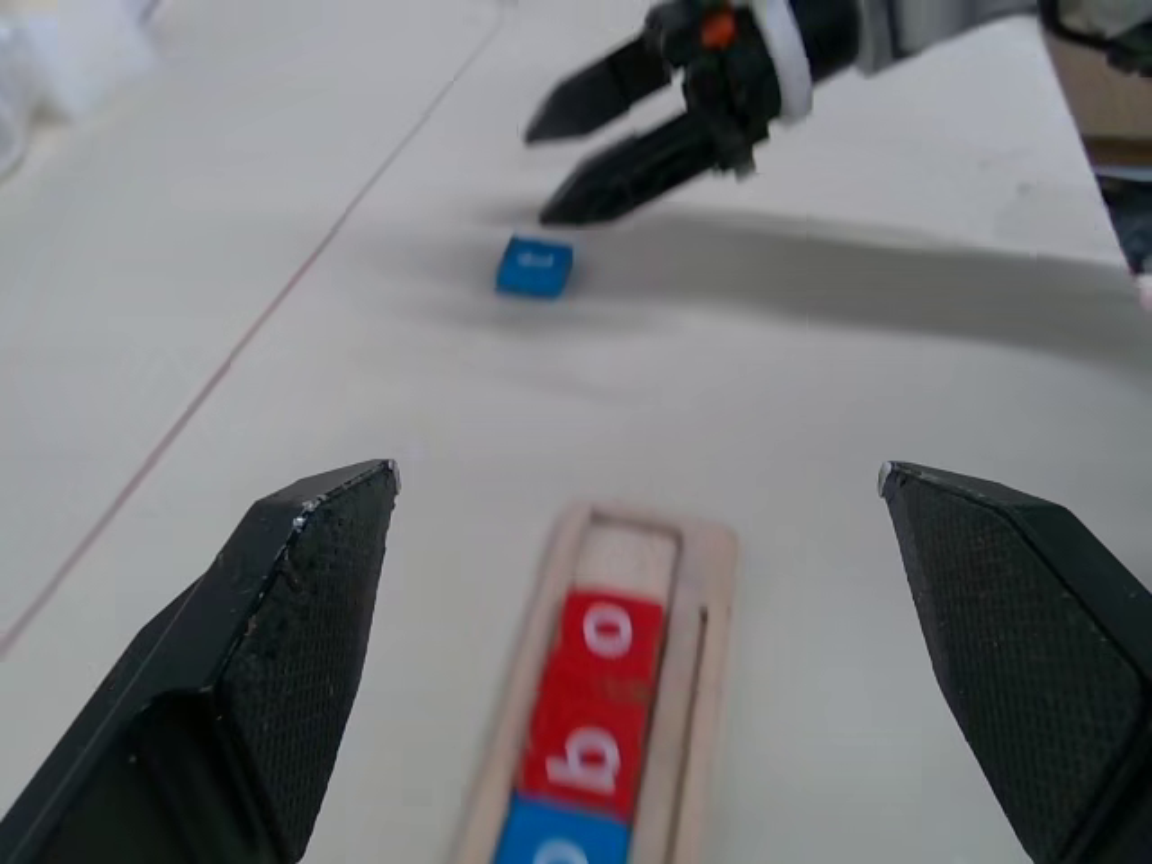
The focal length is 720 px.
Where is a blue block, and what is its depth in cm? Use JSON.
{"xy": [542, 832], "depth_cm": 17.2}
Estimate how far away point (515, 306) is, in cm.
30.0
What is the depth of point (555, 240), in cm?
32.9
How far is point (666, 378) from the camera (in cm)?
27.6
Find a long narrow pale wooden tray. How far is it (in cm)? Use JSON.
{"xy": [677, 562], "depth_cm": 22.5}
